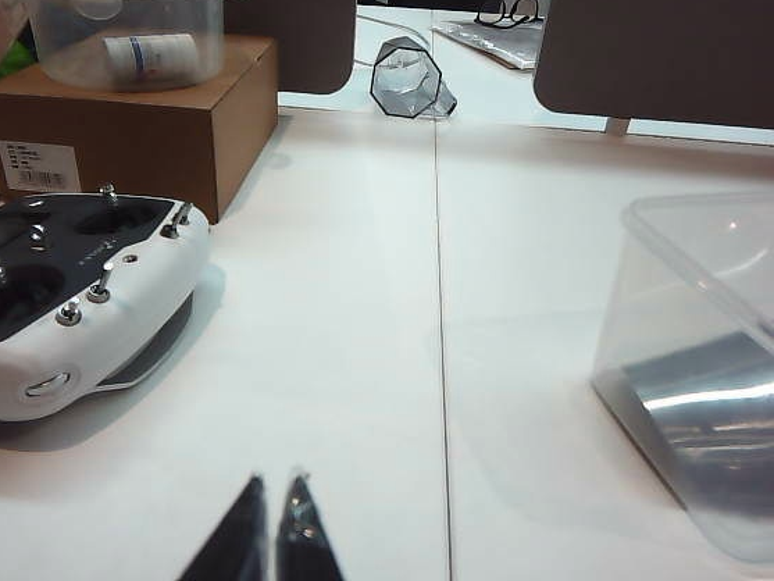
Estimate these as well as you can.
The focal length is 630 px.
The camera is 9.2 in above the work surface.
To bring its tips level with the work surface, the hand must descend 6.0 in.
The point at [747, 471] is 0.8 in above the work surface.
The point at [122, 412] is 0.0 in above the work surface.
